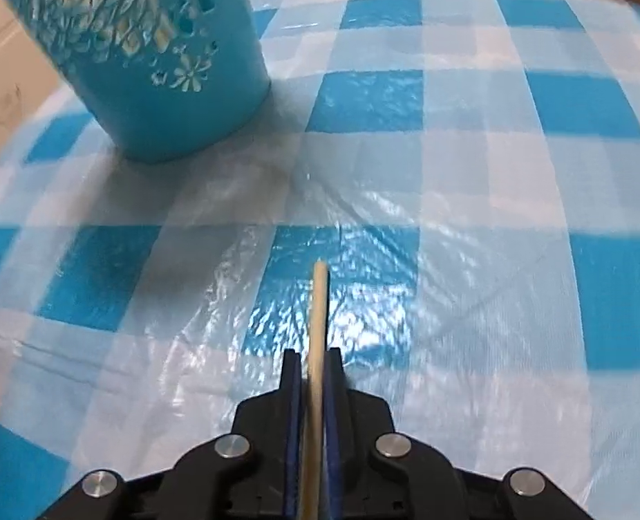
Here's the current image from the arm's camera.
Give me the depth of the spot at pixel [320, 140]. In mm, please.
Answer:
198 mm
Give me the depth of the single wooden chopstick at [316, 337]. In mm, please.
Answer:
137 mm
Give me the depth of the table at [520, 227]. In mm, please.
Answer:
147 mm
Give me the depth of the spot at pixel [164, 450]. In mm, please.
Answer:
125 mm
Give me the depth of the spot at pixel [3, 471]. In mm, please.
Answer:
126 mm
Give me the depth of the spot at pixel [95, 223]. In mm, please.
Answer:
200 mm
